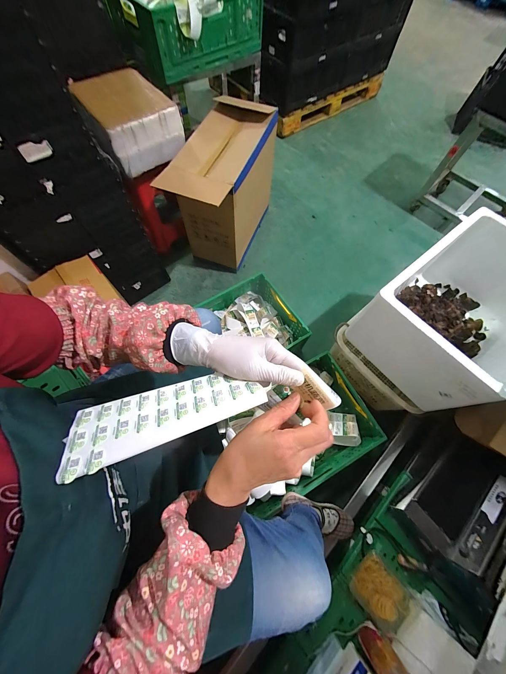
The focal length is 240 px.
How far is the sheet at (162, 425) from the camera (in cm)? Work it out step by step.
Edges: (56, 475), (269, 387)
Real size ≈ 24.3 cm
Apparent size = √((269 - 56)² + (475 - 387)²) = 230 px
Depth = focal length · real size / apparent size = 240 · 24.3 / 230 = 25.4 cm
